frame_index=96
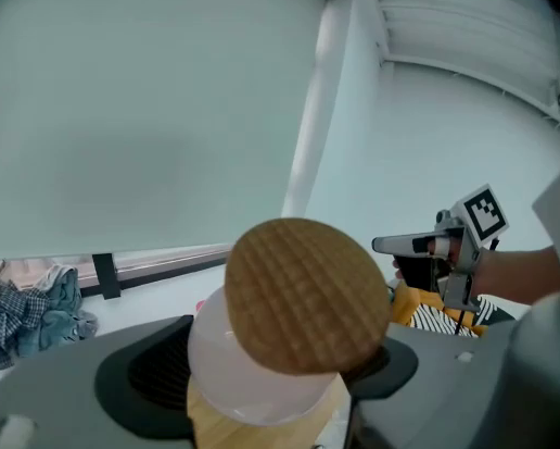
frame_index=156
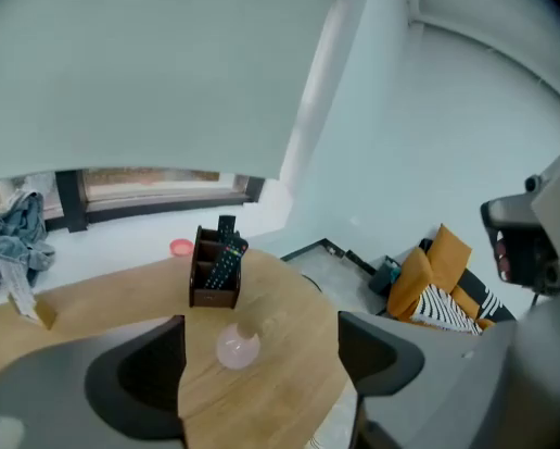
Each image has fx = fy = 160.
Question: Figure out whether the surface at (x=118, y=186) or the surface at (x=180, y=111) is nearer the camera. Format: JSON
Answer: {"value": "surface at (x=180, y=111)"}

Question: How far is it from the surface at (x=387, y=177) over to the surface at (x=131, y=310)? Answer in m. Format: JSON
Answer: {"value_m": 1.96}

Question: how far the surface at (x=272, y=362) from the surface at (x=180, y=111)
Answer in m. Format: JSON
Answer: {"value_m": 0.76}

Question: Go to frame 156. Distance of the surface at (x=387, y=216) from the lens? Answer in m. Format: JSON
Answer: {"value_m": 1.52}

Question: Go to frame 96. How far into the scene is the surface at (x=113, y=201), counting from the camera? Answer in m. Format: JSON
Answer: {"value_m": 0.39}

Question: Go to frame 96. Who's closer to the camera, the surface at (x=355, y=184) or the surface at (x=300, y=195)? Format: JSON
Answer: {"value": "surface at (x=300, y=195)"}

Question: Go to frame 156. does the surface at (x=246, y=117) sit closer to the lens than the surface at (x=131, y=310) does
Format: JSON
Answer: {"value": false}

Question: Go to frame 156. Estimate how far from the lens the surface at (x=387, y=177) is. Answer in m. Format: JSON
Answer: {"value_m": 1.47}

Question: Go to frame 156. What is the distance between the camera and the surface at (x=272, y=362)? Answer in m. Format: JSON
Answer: {"value_m": 0.27}

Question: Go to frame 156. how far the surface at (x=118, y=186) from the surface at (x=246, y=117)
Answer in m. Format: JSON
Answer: {"value_m": 0.70}

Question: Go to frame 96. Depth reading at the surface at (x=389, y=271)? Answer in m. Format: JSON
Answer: {"value_m": 1.59}

